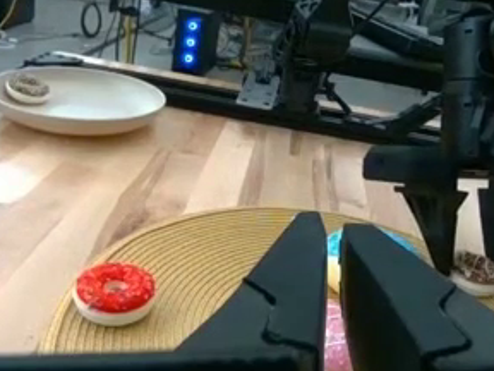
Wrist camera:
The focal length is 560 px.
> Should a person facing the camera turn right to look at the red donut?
yes
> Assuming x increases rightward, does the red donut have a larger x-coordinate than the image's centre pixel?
no
